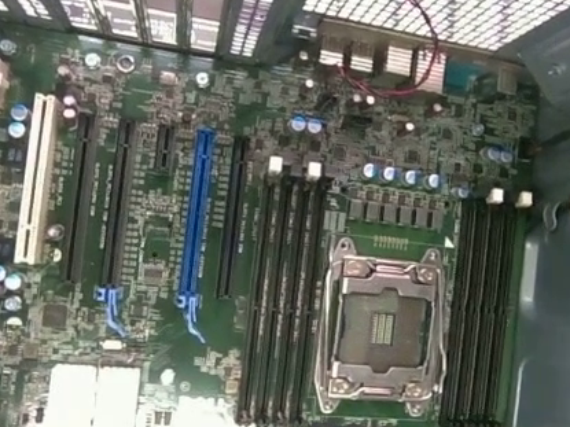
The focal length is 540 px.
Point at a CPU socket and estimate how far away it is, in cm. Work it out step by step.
Location: (379, 332)
Endpoints: (378, 400), (382, 259)
Size in pixels = √((382 - 378)² + (400 - 259)²) = 141 px
Real size ≈ 8.4 cm
Distance = focal length × real size / size in pixels = 540 × 8.4 / 141 = 32.2 cm
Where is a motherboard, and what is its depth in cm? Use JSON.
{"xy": [230, 246], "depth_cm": 30.3}
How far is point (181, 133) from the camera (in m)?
0.298
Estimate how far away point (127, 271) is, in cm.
29.2
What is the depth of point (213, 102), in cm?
30.3
